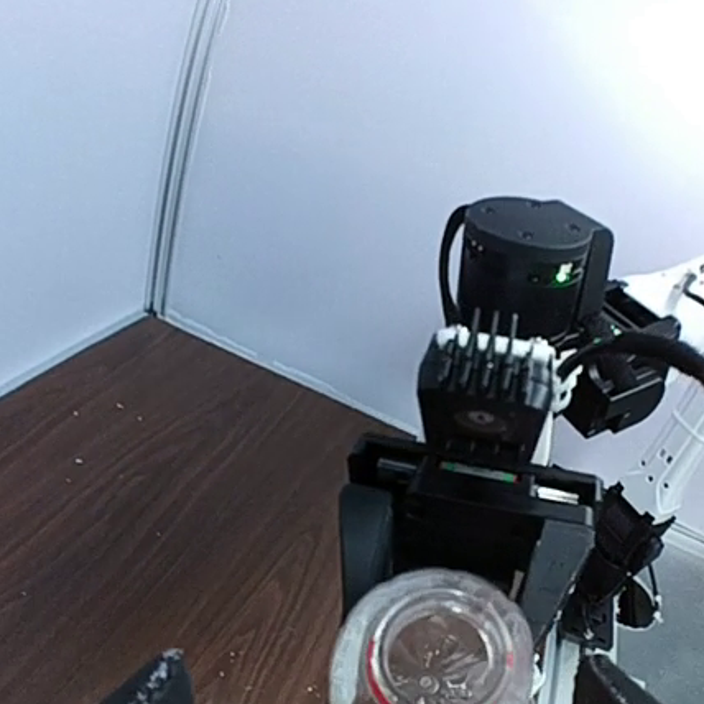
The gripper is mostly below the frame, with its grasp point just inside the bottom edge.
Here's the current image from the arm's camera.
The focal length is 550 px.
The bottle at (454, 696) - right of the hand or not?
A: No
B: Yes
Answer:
B
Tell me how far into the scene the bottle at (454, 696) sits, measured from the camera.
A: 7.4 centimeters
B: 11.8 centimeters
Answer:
B
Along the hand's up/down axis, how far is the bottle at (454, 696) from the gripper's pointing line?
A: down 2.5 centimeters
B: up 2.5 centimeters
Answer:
A
